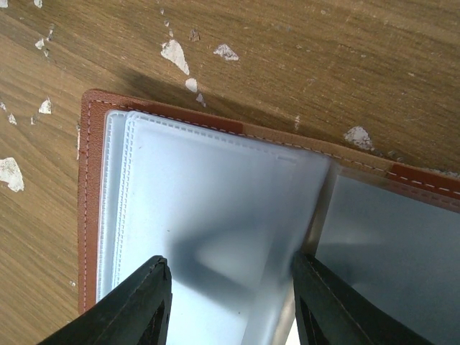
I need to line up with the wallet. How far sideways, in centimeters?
left by 0.4
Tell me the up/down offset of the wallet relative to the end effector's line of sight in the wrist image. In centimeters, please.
up by 2.4
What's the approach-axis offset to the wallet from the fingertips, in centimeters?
1.0
